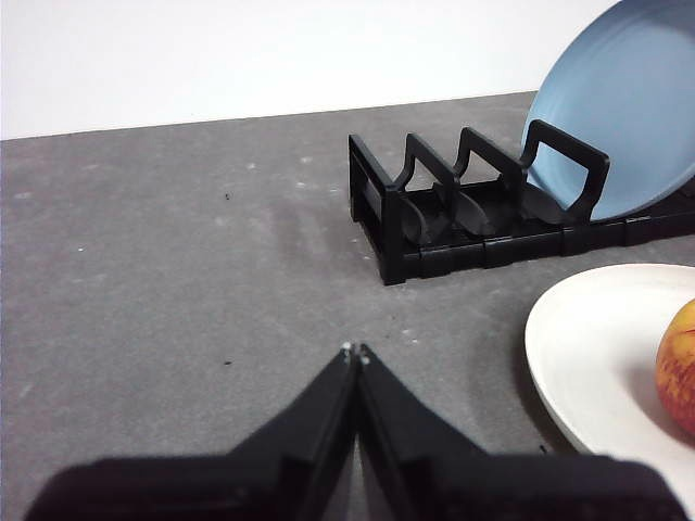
Seen from the camera, the rack at (x=456, y=233) lies at a depth of 15.4 in.
In this image, the depth of pixel (x=331, y=276) is roughly 14.9 in.
Pixel (x=42, y=96) is at a depth of 26.4 in.
From where the picture was taken, pixel (x=45, y=278) is about 15.0 in away.
Weighing pixel (x=277, y=202) against pixel (x=229, y=163) for camera distance, the nearer is pixel (x=277, y=202).
Looking through the camera, pixel (x=119, y=454) is about 9.7 in away.
Measured point to point, pixel (x=45, y=278) and the rack at (x=456, y=233) are 12.6 in apart.
Pixel (x=370, y=266) lies at roughly 15.3 in from the camera.
